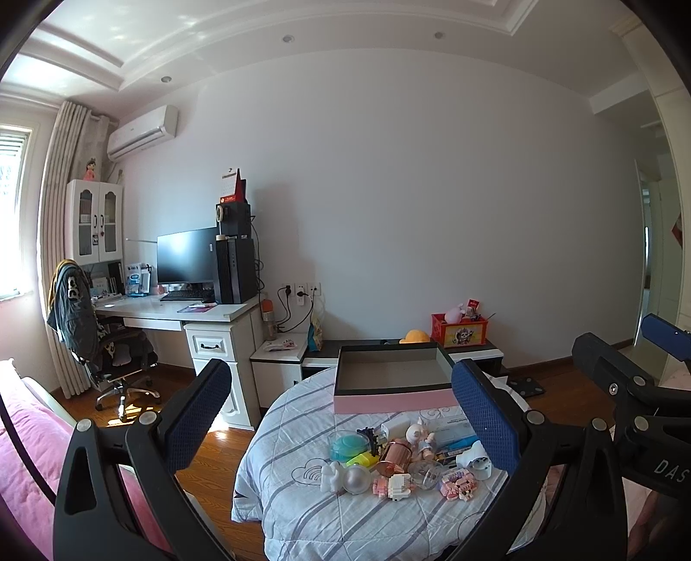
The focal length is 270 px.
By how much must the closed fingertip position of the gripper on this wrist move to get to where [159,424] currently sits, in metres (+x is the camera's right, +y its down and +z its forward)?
(-0.057, 0.010, -0.069)

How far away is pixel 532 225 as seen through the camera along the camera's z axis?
5.189 ft

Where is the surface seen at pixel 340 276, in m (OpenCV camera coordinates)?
(0.008, -0.049, 1.732)

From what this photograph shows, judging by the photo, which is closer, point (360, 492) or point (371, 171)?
point (360, 492)

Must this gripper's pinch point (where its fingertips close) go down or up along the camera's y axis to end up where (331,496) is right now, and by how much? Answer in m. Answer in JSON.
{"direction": "down", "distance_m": 0.270}

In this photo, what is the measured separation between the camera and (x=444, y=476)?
28.9cm

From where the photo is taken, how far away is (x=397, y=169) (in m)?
1.619

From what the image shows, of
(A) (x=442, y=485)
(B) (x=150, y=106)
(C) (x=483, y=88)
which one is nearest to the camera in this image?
(A) (x=442, y=485)

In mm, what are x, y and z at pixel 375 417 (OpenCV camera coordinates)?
(73, 274, 492)

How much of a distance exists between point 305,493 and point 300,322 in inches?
58.60

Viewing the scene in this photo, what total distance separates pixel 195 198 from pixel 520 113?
269.4 centimetres

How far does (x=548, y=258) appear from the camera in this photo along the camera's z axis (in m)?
1.599

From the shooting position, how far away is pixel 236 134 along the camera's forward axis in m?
1.650

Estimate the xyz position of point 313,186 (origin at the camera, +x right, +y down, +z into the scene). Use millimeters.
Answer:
(-171, -642, 1669)

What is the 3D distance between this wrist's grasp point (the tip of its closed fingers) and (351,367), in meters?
0.614

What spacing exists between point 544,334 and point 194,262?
2737mm

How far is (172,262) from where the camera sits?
5.379ft

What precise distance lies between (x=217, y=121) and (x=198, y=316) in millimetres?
1514

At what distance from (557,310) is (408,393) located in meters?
2.018

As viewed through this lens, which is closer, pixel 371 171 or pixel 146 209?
pixel 371 171

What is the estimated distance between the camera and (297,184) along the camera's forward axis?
167.5cm

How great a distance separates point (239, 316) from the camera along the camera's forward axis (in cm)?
137.7

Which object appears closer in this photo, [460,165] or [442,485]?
[442,485]

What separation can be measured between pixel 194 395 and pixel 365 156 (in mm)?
1795

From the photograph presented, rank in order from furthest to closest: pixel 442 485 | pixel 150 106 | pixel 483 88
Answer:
pixel 150 106, pixel 483 88, pixel 442 485

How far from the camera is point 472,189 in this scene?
1.593 m

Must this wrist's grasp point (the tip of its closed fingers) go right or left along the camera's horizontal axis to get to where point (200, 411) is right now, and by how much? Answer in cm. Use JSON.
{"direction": "left", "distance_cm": 5.0}
